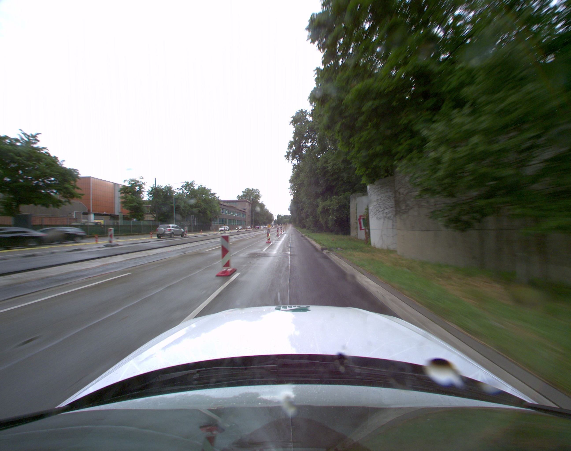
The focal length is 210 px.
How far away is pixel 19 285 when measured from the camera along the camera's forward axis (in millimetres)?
5445

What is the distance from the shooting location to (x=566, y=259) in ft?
17.8

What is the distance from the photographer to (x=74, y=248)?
43.8 ft

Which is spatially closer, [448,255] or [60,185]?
[448,255]

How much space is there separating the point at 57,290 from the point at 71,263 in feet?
17.1

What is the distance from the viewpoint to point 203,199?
6305cm

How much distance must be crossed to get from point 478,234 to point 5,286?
13415mm

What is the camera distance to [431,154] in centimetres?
491

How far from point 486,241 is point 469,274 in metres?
1.63

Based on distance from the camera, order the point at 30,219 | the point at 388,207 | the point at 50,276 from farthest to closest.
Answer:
the point at 30,219 > the point at 388,207 > the point at 50,276

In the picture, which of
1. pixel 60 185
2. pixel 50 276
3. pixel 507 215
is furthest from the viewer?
pixel 60 185

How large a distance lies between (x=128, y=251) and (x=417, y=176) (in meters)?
14.5

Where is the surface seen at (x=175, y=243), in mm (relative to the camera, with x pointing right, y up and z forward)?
(-9541, -1552, 17852)

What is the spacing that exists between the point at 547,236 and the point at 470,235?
161 centimetres

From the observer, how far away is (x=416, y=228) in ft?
27.8

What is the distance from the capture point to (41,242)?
1491 cm

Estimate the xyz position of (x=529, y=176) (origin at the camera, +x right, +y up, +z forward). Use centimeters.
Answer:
(489, 97, 434)

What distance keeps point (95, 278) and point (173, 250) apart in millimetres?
6845

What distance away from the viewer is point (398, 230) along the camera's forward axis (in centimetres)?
985

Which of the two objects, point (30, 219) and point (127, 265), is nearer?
point (127, 265)

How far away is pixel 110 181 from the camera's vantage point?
55142 mm

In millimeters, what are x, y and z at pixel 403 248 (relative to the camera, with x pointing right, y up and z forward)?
(4969, -1043, 9296)

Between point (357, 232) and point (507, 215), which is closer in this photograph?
point (507, 215)
